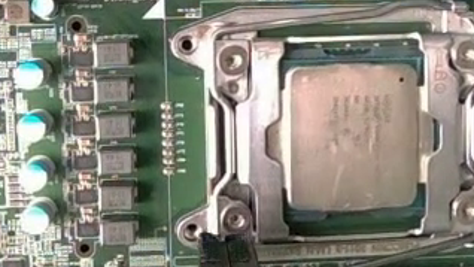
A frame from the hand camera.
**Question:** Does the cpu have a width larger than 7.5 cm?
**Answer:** no

